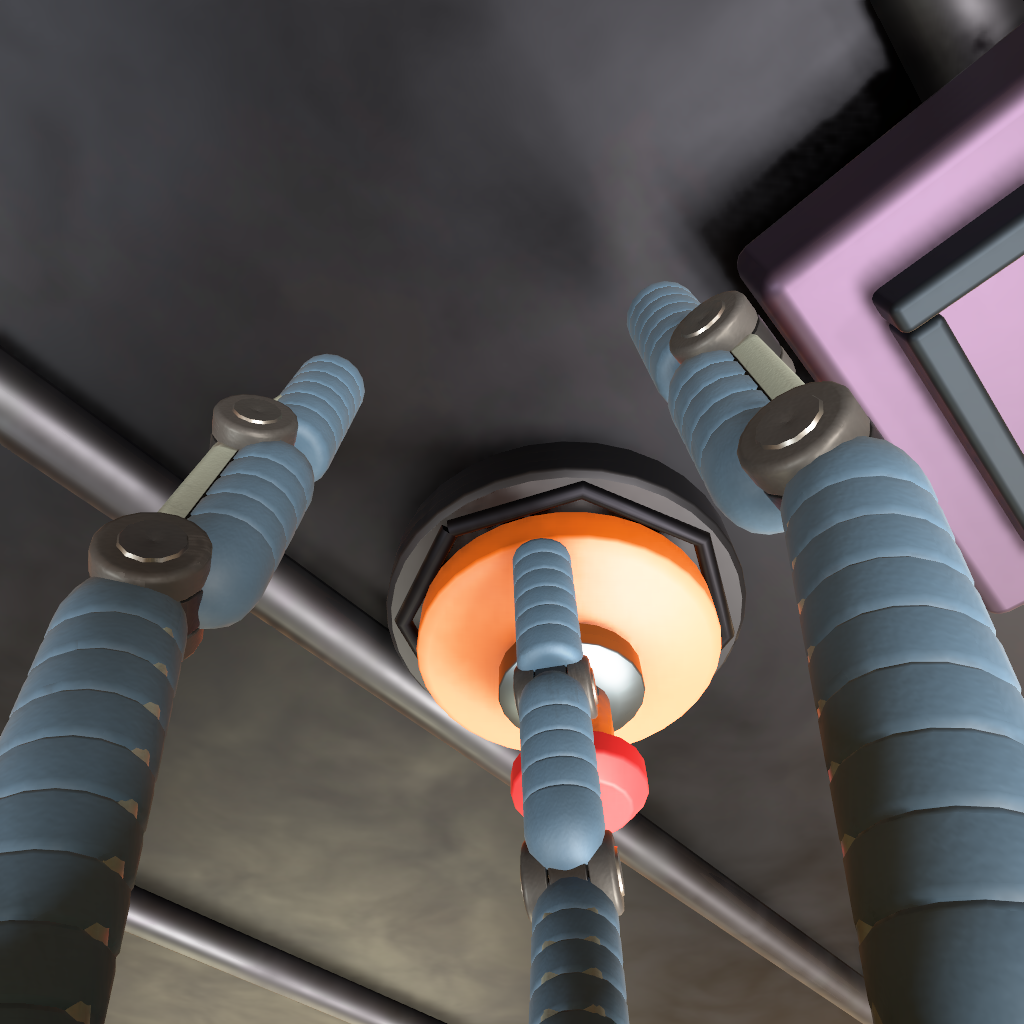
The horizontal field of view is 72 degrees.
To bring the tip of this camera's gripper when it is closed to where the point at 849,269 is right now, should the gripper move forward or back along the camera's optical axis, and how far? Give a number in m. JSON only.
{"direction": "back", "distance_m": 0.020}

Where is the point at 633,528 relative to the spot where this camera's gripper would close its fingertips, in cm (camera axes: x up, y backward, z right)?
(-1.8, -3.9, 3.5)

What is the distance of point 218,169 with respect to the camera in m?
0.175

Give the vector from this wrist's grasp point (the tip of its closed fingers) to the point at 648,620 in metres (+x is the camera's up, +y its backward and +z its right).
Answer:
(-0.045, -0.041, 0.040)

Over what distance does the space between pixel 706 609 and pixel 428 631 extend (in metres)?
0.083

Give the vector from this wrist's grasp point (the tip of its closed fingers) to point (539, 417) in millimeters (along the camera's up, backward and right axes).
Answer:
(16, -46, 8)

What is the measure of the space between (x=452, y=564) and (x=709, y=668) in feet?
0.286

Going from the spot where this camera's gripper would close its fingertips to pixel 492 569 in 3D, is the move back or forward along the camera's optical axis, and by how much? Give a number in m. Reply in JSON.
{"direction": "forward", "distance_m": 0.033}

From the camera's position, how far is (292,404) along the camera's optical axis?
0.456ft

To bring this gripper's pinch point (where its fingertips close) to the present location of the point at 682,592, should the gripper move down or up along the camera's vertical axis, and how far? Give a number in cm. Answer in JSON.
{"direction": "down", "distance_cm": 3.6}

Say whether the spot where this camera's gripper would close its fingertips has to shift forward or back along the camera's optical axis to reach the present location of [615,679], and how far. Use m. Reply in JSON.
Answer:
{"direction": "forward", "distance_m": 0.036}

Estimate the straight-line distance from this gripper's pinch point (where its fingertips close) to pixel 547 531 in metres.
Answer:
0.039

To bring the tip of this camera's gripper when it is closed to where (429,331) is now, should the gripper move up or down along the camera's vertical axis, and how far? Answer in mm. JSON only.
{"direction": "up", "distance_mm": 38}

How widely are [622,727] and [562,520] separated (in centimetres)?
8.0

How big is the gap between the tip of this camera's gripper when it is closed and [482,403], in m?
0.048

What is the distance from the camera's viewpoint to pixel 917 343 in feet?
0.476

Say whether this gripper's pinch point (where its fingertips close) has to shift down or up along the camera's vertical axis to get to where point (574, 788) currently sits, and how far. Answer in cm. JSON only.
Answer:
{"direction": "down", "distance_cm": 6.6}

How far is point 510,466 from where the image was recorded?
21.0cm

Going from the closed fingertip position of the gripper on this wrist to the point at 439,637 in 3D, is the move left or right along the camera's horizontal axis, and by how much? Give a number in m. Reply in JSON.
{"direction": "left", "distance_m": 0.022}

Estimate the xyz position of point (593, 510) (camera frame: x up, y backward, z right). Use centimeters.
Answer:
(0.0, -20.9, 2.4)
